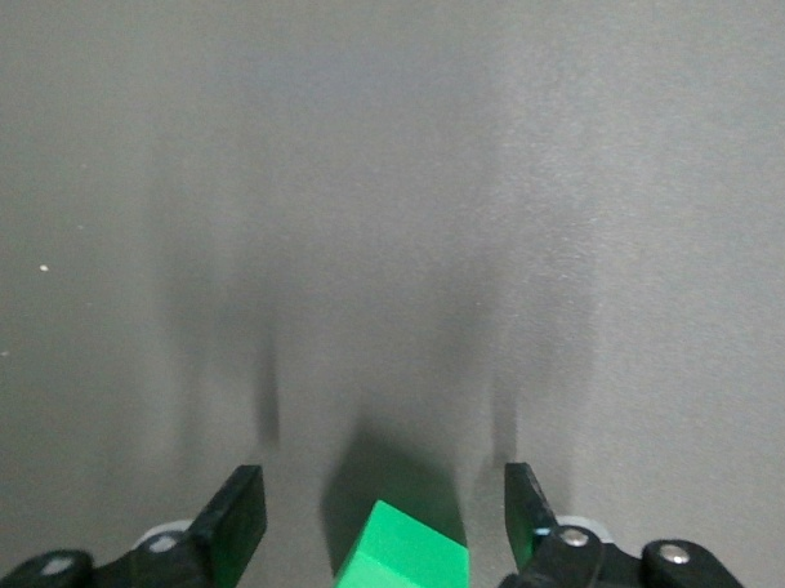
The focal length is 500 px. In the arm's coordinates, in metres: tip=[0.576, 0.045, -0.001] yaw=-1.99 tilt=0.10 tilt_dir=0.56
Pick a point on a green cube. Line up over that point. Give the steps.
Green cube: at (398, 566)
Going straight down, the gripper lands at: (385, 503)
Gap right in the image ≈ 0.009 m
Gap up in the image ≈ -0.003 m
Image right, in the arm's axes = (cos(yaw), sin(yaw)) = (cos(-1.99), sin(-1.99)) = (-0.407, -0.913)
Image up, in the arm's axes = (-sin(yaw), cos(yaw)) = (0.913, -0.407)
Move = gap right × image right + gap up × image up = 0.009 × (-0.407, -0.913) + (-0.003) × (0.913, -0.407) = (-0.006, -0.007) m
Target = tip + move = (0.576, 0.045) + (-0.006, -0.007) = (0.570, 0.038) m
Length of the move = √((-0.006)² + (-0.007)²) = 0.009 m
Already lined up (within 0.02 m)? 0.009 < 0.02, so yes
